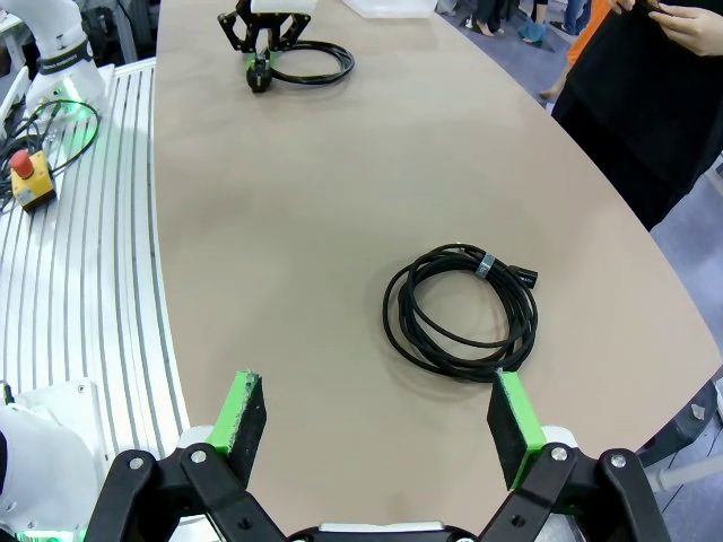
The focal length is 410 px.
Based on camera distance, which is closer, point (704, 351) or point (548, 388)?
point (548, 388)

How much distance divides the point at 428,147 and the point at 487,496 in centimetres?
40.4

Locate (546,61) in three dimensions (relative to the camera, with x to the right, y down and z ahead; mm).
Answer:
(1488, -1788, 2767)

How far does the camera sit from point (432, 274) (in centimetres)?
38.7

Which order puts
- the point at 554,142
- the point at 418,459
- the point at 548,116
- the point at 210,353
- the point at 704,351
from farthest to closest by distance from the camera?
the point at 548,116 → the point at 554,142 → the point at 704,351 → the point at 210,353 → the point at 418,459

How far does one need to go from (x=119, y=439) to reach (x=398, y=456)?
1.109 feet

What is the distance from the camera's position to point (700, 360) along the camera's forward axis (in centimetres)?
37.6

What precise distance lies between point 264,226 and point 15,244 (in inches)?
20.22

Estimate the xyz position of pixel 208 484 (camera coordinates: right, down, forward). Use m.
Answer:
(-0.035, 0.046, 0.079)

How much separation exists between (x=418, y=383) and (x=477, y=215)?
0.693 feet

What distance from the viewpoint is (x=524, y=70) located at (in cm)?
259.6

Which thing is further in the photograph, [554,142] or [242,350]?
[554,142]

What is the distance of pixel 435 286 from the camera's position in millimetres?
388

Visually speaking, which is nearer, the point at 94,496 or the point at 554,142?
the point at 94,496

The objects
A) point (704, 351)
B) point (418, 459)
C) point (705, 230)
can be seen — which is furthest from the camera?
point (705, 230)

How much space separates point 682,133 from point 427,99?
451 mm

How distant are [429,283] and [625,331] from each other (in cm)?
23.2

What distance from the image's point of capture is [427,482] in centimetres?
29.1

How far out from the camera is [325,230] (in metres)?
0.41

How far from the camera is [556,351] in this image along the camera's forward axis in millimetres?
365

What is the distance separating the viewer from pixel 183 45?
1.967 ft

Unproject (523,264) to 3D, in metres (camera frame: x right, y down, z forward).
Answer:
(0.171, -0.017, 0.415)

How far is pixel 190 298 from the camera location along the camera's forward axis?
0.35 metres
